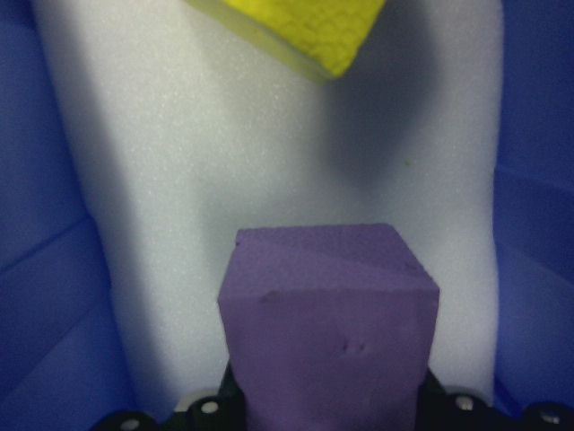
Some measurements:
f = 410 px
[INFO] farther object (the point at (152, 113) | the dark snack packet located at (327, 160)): Not in this picture.
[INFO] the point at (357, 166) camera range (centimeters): 16.8
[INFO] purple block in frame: Yep.
